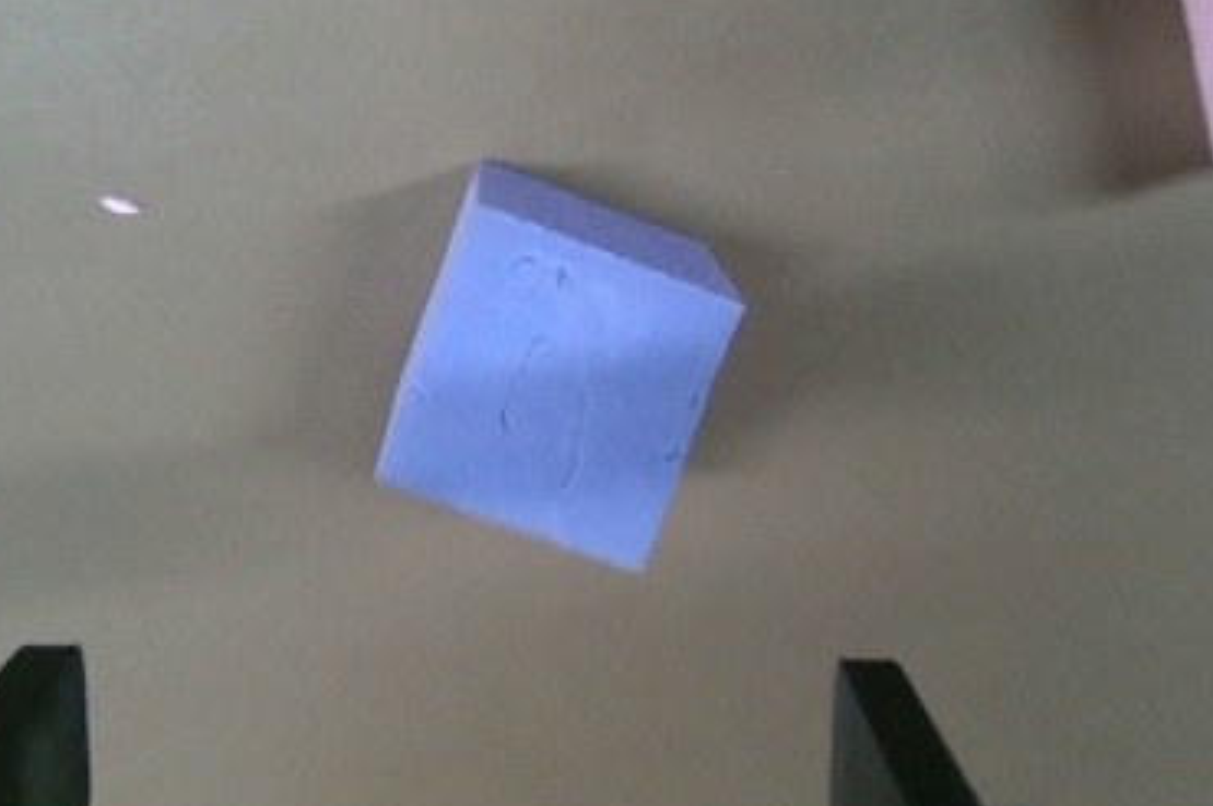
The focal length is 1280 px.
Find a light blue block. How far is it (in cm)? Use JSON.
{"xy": [572, 342], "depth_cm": 25.2}
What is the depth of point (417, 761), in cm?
33.8
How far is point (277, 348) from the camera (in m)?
0.315
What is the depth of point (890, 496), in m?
0.326
